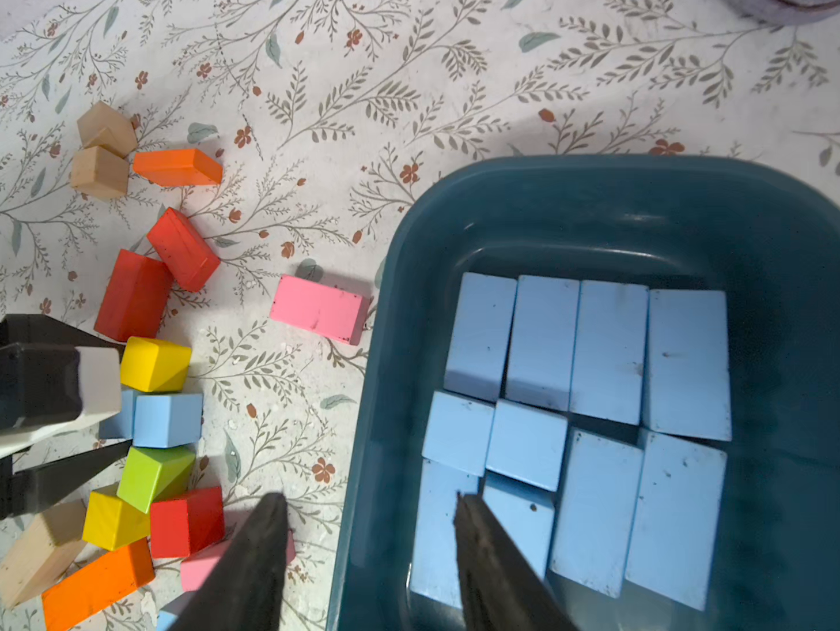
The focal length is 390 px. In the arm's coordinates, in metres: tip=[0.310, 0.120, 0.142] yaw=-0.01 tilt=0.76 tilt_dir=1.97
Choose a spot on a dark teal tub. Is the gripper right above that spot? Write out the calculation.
Dark teal tub: at (810, 245)
Where the gripper would land: (445, 458)
Gap right in the image ≈ 0.136 m
Gap up in the image ≈ 0.077 m
Image right, in the arm's axes = (cos(yaw), sin(yaw)) = (cos(-0.01), sin(-0.01)) = (1.000, -0.010)
Image up, in the arm's axes = (-sin(yaw), cos(yaw)) = (0.010, 1.000)
Move = gap right × image right + gap up × image up = 0.136 × (1.000, -0.010) + 0.077 × (0.010, 1.000) = (0.137, 0.076) m
Target = tip + move = (0.310, 0.120) + (0.137, 0.076) = (0.447, 0.196) m
Length of the move = √(0.137² + 0.076²) = 0.157 m
Lined up (within 0.02 m)? 0.157 ≥ 0.02, so no
